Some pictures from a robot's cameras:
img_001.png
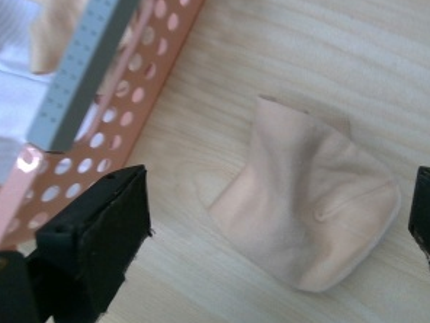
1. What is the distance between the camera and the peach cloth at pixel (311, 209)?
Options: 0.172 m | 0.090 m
0.172 m
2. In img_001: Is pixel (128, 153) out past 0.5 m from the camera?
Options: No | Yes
No
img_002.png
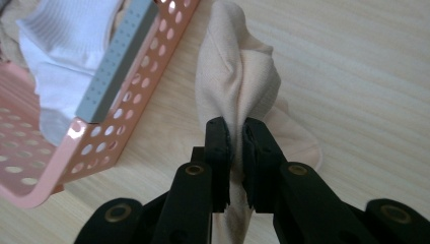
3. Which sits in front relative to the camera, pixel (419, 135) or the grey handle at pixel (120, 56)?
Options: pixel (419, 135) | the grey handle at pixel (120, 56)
the grey handle at pixel (120, 56)
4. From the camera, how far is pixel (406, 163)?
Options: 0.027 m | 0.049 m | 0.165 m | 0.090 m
0.165 m
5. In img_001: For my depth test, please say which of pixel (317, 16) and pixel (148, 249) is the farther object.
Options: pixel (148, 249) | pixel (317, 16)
pixel (148, 249)
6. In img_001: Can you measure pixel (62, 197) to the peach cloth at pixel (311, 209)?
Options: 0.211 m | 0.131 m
0.131 m
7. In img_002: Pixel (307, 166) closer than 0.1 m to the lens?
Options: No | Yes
Yes
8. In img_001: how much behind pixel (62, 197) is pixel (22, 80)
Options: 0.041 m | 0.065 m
0.041 m
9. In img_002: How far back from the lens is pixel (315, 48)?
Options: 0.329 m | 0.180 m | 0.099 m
0.180 m
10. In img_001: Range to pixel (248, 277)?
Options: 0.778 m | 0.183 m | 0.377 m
0.183 m
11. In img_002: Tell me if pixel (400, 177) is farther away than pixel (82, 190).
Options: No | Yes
No
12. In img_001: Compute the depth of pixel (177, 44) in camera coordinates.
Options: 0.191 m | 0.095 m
0.191 m
